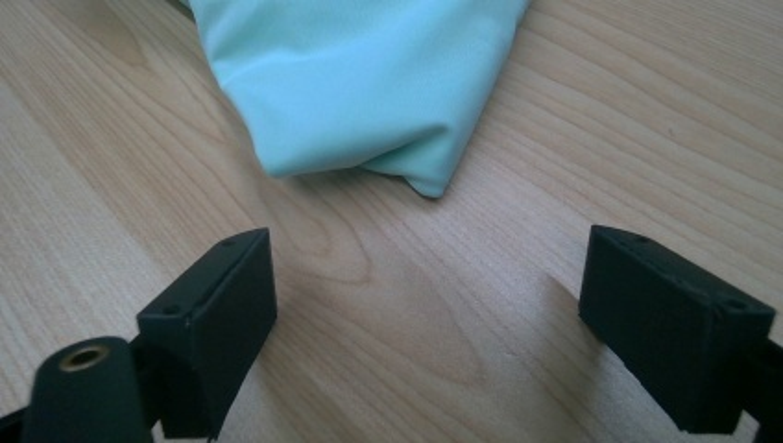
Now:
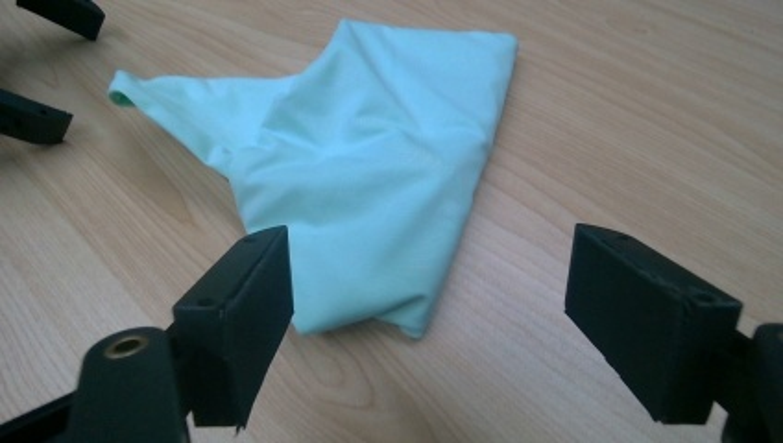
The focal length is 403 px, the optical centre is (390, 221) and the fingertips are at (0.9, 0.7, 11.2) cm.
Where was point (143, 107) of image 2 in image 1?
out of view
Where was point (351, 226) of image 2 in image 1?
[345, 46]
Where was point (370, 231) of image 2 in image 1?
[370, 50]
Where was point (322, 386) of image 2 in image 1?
[299, 254]
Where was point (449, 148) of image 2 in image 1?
out of view
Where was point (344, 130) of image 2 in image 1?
out of view
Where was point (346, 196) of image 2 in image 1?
[340, 11]
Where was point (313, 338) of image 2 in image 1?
[287, 193]
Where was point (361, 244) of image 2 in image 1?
[357, 65]
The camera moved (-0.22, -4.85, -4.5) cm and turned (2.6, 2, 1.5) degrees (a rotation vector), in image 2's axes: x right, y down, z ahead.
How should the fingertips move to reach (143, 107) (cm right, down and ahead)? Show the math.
Same point in image 1: out of view, so can't triangulate
Depth: about 17.6 cm
Right of the camera = (x - centre x) * depth / focal length = (143 - 390) * 17.6 / 403 = -10.8 cm
Down from the camera = (y - centre y) * depth / focal length = (107 - 221) * 17.6 / 403 = -5.0 cm
From the fingertips = (right, down, depth) - fingertips = (-10.8, -5.0, 17.6) - (0.9, 0.7, 11.2) = (-11.7, -5.7, 6.4) cm
Would the fingertips close on that exact spot? no
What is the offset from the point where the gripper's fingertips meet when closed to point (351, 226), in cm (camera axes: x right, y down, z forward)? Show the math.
Same point in image 1: (345, 46)
Lens distortion: small
With the camera's turn undone = (345, 46) rotated by (-2.6, -2, -1.5) degrees = (327, 68)
Shift in y = 68 - 226 = -158 px
Pixels from centre = 68 - 221 = -153 px
Depth = (focal length * move down - pixels from centre * move ahead) / shift = (403 * (-4.85) - (-153) * (-4.5)) / (-158) = (-1954.55 - 688.5) / (-158) = -2643.05 / (-158) = 16.7 cm
Right of the camera = (x - centre x) * depth / focal length = (351 - 390) * 16.7 / 403 = -1.6 cm
Down from the camera = (y - centre y) * depth / focal length = (226 - 221) * 16.7 / 403 = 0.2 cm
From the fingertips = (right, down, depth) - fingertips = (-1.6, 0.2, 16.7) - (0.9, 0.7, 11.2) = (-2.5, -0.5, 5.5) cm
Would the fingertips close on that exact spot? no
